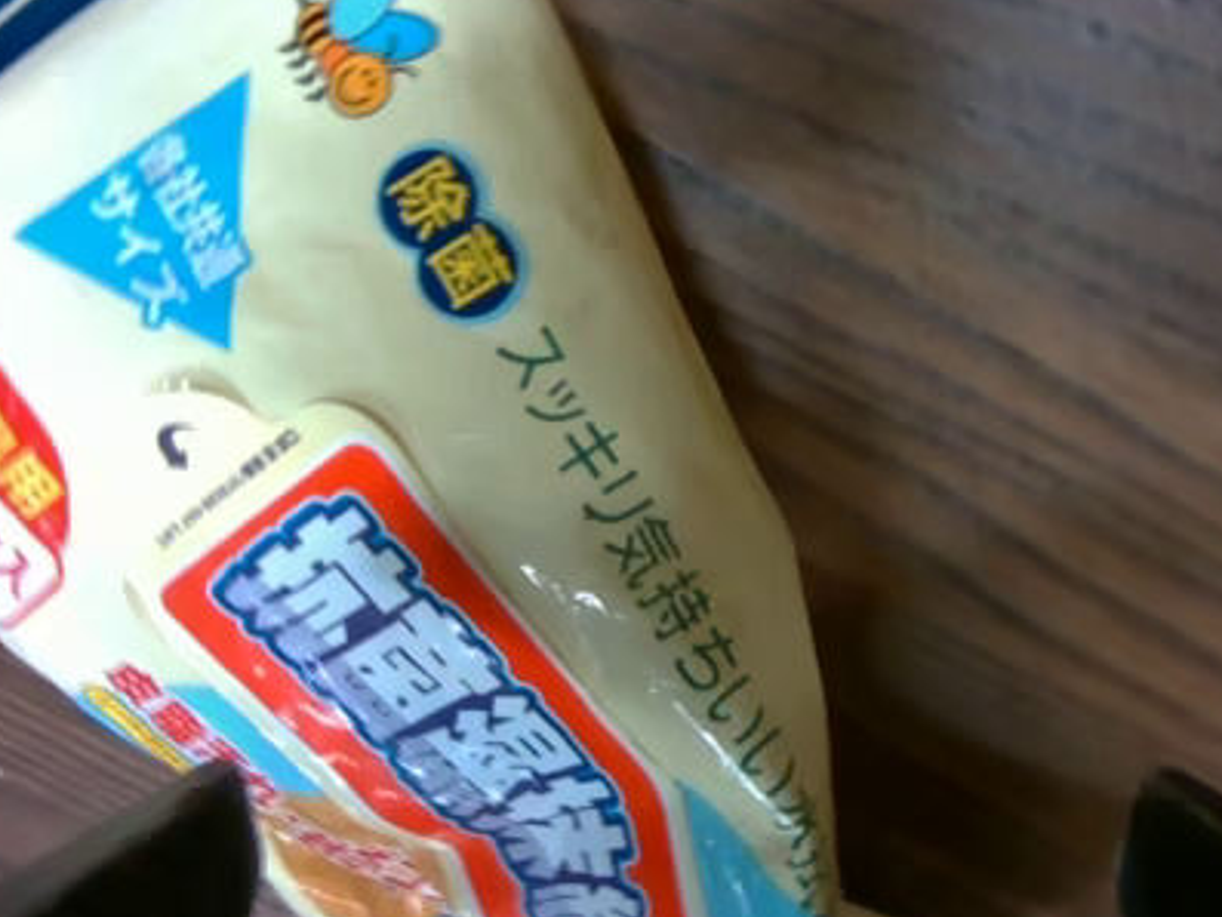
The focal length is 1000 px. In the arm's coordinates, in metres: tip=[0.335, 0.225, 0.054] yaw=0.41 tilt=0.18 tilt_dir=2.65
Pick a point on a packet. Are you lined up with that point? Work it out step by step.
Packet: pixel (217, 352)
Going straight down, the gripper lands at: (703, 713)
Gap right in the image: about -0.057 m
Gap up in the image: about 0.039 m
Image right, in the arm's axes = (cos(yaw), sin(yaw)) = (cos(0.41), sin(0.41)) = (0.917, 0.399)
Image up, in the arm's axes = (-sin(yaw), cos(yaw)) = (-0.399, 0.917)
Move = gap right * image right + gap up * image up = -0.057 * (0.917, 0.399) + 0.039 * (-0.399, 0.917) = (-0.068, 0.013) m
New position = tip + move = (0.335, 0.225) + (-0.068, 0.013) = (0.267, 0.238) m
Distance to move = sqrt((-0.068)^2 + 0.013^2) = 0.069 m
Lined up (within 0.02 m)? 0.069 >= 0.02, so no
